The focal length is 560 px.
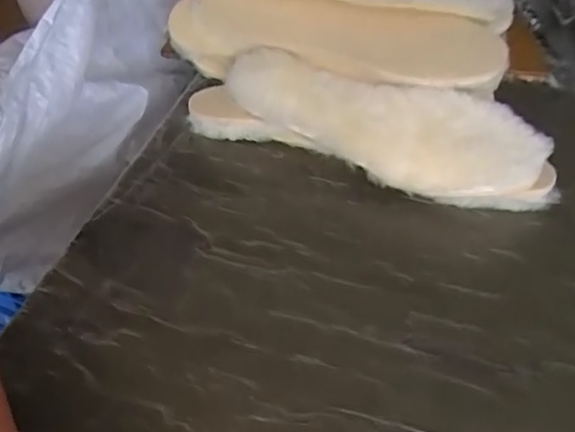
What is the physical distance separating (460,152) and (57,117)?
15.48 inches

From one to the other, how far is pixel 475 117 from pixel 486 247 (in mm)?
112

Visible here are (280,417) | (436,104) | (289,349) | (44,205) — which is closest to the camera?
(280,417)

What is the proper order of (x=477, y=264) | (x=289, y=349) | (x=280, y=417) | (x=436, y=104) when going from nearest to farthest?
(x=280, y=417)
(x=289, y=349)
(x=477, y=264)
(x=436, y=104)

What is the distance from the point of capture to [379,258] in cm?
44.5

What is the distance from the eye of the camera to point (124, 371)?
0.357 metres

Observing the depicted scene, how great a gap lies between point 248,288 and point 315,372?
0.083 meters

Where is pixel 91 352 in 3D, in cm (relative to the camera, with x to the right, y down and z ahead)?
(-12.9, 9.0, 36.4)

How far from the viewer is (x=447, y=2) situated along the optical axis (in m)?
0.493

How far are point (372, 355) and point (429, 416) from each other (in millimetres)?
52

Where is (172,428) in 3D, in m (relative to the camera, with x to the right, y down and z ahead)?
(-0.069, 0.128, 0.334)

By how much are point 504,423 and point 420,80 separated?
0.286 metres

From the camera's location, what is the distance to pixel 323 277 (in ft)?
1.403

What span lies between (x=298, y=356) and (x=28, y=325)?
0.183 m

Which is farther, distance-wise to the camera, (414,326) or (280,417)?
(414,326)

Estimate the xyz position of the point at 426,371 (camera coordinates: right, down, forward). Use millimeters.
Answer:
(94, 105, 374)

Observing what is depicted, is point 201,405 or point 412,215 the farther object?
point 412,215

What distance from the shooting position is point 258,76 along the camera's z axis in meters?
0.519

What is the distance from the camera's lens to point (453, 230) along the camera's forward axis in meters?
0.471

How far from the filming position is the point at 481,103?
486 mm

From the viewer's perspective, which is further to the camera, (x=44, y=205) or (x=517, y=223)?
(x=44, y=205)

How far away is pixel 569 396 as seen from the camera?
36.3cm

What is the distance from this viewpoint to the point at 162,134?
0.532 meters
